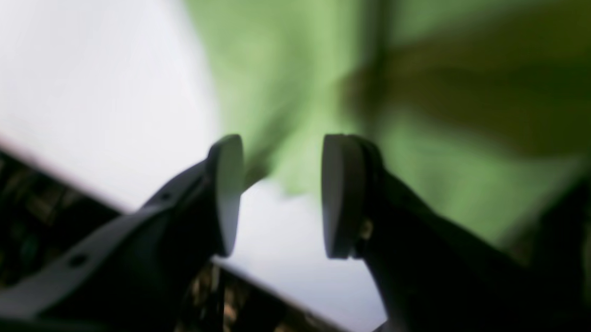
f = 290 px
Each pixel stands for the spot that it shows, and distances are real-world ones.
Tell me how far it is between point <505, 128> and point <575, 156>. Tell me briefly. As the crow flies, point <505, 128> to point <575, 156> is 2.7 cm.
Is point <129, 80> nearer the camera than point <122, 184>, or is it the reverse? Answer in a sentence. When point <129, 80> and point <122, 184> are compared by distance to the camera, the closer is point <129, 80>.
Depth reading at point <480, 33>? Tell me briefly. From the lens, point <480, 33> is about 10.3 cm away.
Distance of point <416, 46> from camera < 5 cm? No.
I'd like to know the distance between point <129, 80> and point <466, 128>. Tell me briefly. distance from point <129, 80> to point <466, 128> is roughly 25.2 cm
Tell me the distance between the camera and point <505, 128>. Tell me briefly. The range from the camera to point <505, 128> is 12.2 cm.
